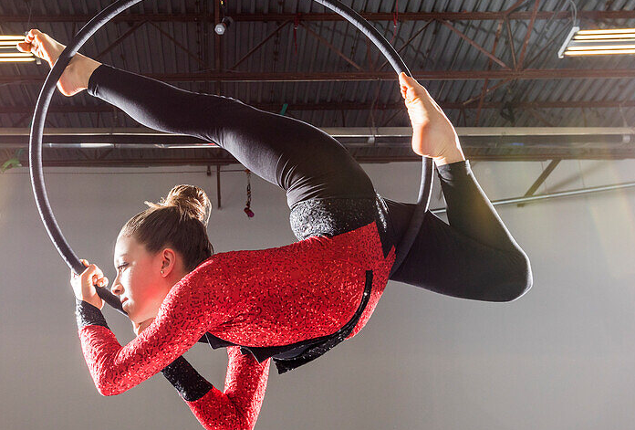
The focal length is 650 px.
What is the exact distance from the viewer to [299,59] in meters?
6.89

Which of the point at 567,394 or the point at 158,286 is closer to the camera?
the point at 158,286

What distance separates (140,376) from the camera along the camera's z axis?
1421mm

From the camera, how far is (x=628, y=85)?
25.6 feet

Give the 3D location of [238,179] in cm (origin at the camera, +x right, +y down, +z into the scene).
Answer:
(-107, -48, 871)

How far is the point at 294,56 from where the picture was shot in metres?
6.81

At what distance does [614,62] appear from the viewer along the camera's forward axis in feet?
23.6

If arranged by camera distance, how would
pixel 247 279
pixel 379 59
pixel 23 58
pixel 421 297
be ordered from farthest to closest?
pixel 421 297 > pixel 379 59 > pixel 23 58 > pixel 247 279

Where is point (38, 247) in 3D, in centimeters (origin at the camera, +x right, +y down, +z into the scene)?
(-356, 42, 810)

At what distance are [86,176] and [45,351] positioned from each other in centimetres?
233

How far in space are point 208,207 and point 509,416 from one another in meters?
7.04

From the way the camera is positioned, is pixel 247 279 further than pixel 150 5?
No

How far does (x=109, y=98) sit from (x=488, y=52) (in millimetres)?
5519

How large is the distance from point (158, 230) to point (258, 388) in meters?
0.56

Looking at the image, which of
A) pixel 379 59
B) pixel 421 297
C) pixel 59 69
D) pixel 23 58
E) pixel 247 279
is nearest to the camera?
pixel 247 279

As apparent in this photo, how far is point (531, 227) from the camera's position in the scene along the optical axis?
880 centimetres

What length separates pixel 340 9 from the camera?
5.83 ft

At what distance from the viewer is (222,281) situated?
4.59 ft

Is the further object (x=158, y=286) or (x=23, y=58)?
(x=23, y=58)

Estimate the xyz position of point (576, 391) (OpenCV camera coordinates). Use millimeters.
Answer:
(3055, 2078, 8147)

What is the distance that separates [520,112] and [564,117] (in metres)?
0.66

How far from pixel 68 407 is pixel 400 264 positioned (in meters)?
6.90

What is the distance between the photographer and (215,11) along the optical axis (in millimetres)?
5707
